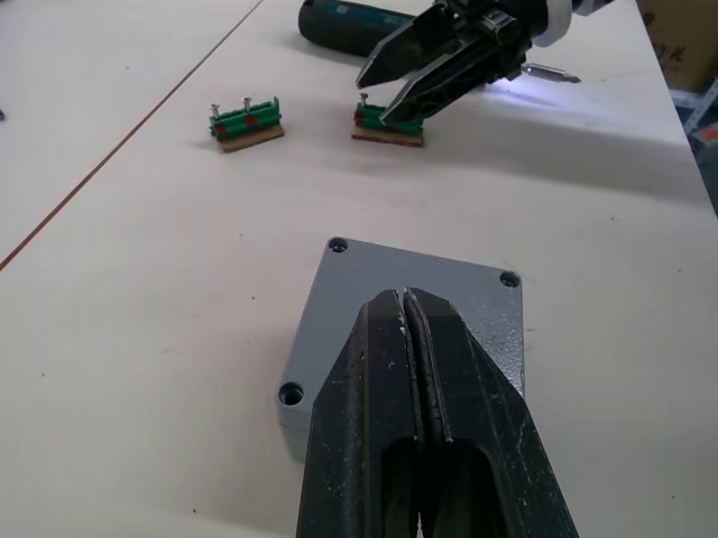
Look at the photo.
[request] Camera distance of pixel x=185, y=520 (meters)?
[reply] It's roughly 0.154 meters from the lens.
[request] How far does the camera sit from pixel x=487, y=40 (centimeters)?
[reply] Its depth is about 24.8 centimeters.
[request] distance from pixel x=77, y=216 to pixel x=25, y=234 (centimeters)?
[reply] roughly 2.6 centimeters
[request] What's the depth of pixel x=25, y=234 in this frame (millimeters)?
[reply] The depth is 231 millimeters.
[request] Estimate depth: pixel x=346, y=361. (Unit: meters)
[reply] About 0.072 meters.
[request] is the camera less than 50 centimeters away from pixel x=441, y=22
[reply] yes
